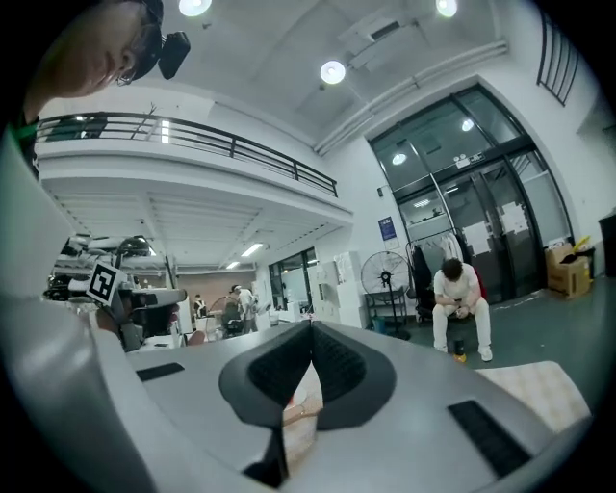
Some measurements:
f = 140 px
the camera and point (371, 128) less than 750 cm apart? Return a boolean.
True
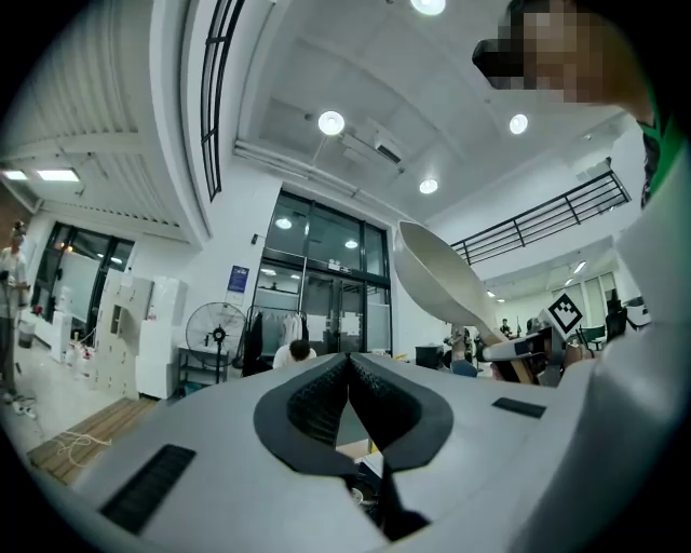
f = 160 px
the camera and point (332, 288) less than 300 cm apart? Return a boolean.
False
